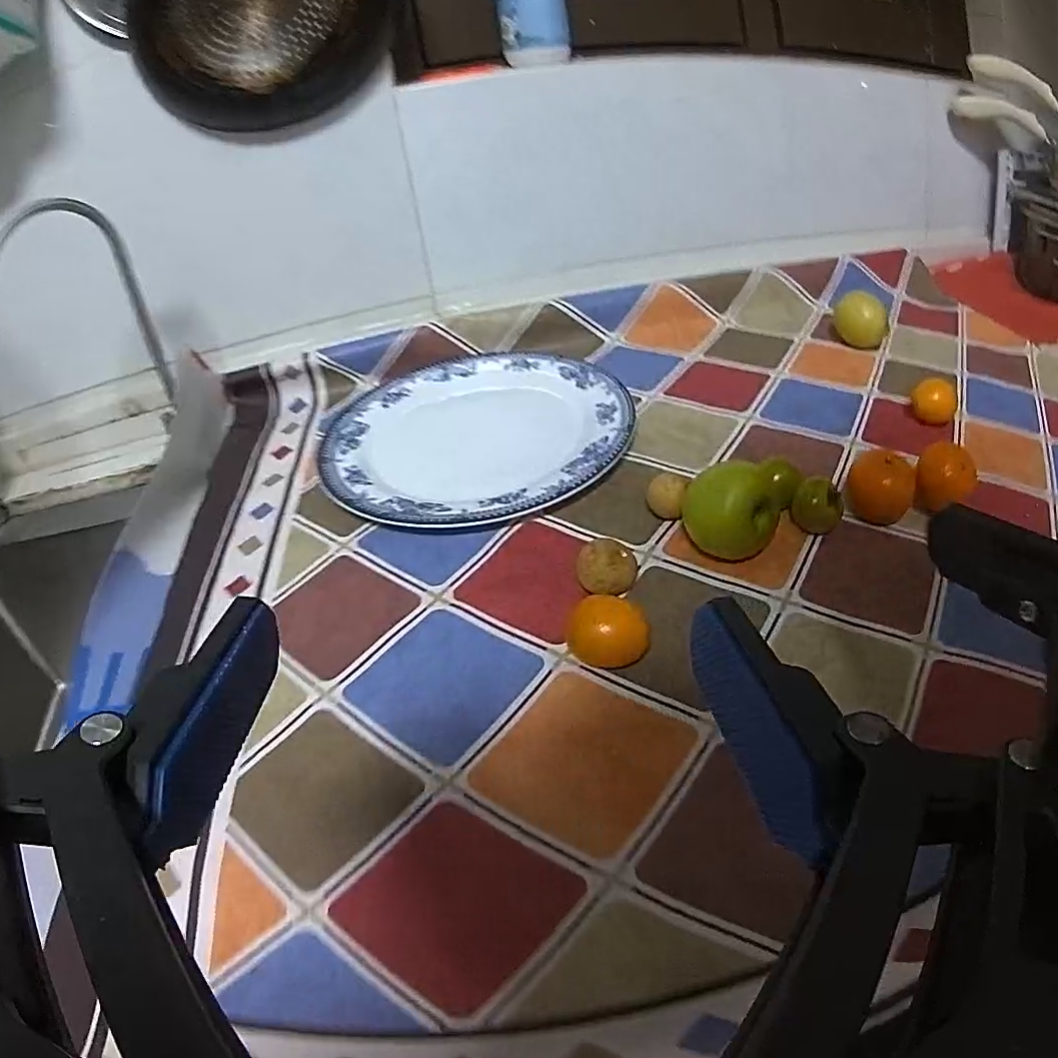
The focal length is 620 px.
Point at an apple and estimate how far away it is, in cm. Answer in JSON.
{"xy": [732, 516], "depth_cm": 27.2}
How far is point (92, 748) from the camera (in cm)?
6.3
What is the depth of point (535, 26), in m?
0.433
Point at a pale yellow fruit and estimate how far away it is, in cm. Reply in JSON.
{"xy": [604, 566], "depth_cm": 27.8}
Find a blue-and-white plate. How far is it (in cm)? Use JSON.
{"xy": [476, 439], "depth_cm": 42.8}
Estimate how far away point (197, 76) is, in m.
0.372
